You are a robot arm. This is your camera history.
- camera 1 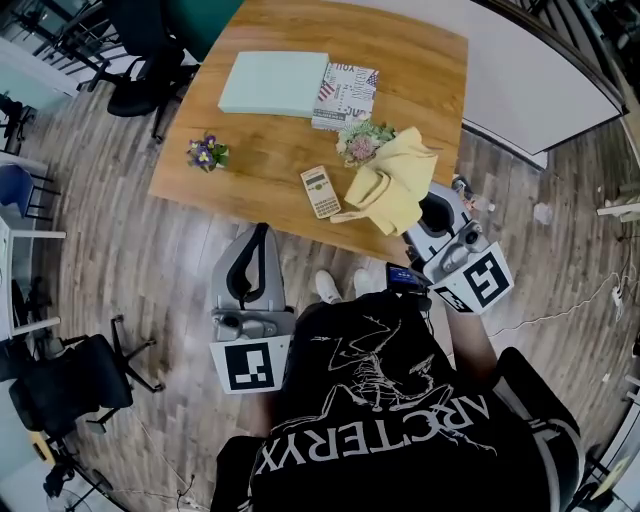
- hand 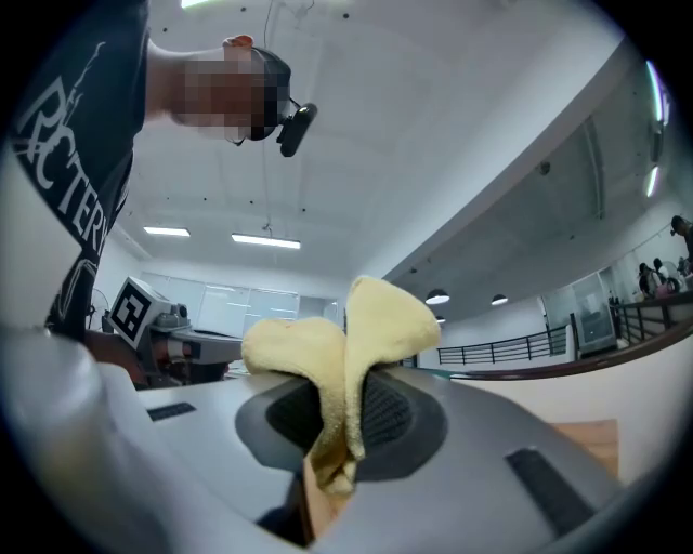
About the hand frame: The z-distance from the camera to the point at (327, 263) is 3.89 m.
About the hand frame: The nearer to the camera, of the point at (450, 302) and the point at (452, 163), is the point at (452, 163).
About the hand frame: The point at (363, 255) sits 3.06 m from the camera.
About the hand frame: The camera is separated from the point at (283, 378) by 0.08 m.
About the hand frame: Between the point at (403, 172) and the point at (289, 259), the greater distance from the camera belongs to the point at (289, 259).
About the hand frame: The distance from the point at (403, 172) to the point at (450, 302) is 5.42 m.
